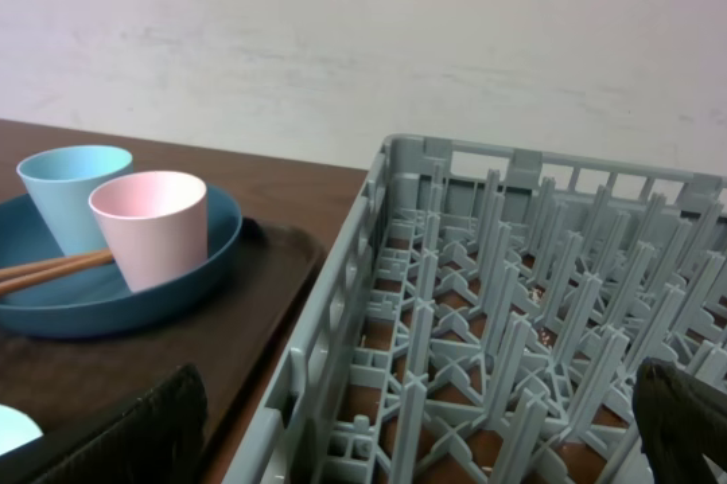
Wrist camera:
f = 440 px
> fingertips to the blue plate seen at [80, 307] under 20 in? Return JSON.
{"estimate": true}
